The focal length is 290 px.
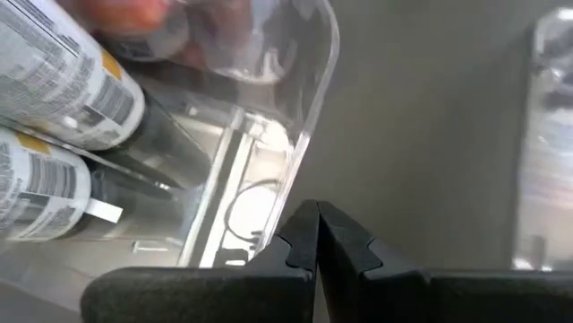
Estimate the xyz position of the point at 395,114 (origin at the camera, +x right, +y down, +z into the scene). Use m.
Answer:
(0.072, -0.034, 0.197)

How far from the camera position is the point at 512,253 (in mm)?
173

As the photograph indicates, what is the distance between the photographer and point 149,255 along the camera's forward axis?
0.578 ft

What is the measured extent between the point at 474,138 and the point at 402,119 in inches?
1.93

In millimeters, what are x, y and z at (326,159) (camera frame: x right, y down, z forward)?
(24, -4, 190)

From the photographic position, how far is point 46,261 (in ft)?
0.575

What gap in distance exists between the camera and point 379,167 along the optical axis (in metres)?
0.188

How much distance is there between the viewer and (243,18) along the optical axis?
215 mm

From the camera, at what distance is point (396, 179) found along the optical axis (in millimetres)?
186

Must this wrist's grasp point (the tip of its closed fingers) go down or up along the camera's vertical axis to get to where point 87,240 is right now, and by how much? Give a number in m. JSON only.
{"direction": "down", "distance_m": 0.028}

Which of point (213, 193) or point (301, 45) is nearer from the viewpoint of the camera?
point (213, 193)

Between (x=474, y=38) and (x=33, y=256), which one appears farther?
(x=474, y=38)

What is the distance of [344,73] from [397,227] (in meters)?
0.110

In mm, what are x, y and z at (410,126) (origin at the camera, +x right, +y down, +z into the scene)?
(82, -26, 194)

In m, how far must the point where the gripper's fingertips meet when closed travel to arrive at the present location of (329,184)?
0.078

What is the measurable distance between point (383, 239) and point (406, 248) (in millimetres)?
14

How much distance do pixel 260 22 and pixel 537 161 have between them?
211 millimetres

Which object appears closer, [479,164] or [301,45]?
[479,164]

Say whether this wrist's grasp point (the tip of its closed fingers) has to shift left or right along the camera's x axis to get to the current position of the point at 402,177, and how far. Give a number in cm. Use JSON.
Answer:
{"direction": "right", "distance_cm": 6.3}

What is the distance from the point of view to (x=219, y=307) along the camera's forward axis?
36 mm

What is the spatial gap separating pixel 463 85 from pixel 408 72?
3.9cm

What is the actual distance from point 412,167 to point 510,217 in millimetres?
66

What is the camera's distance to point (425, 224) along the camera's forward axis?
0.586 ft

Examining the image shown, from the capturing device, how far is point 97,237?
17.8 cm

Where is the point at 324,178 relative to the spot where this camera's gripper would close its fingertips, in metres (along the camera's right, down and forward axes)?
(0.013, -0.010, 0.077)
